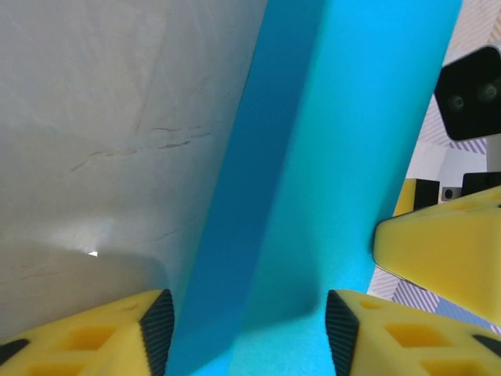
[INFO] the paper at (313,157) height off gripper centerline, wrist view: Up 4.3 cm.
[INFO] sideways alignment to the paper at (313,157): Right 1.8 cm.
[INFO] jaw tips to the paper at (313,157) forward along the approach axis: 1.3 cm.
